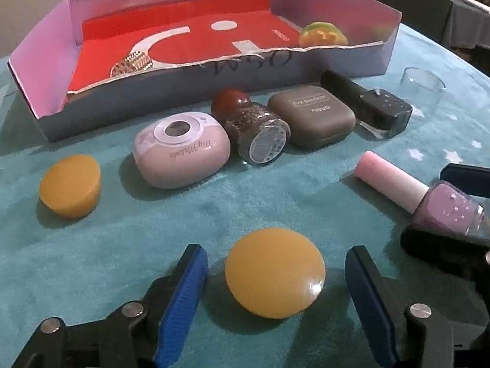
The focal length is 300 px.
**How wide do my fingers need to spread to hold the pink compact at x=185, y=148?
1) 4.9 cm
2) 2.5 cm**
1)

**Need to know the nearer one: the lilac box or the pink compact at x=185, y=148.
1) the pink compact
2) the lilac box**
1)

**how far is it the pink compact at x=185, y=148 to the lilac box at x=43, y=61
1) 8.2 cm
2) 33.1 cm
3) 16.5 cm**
3)

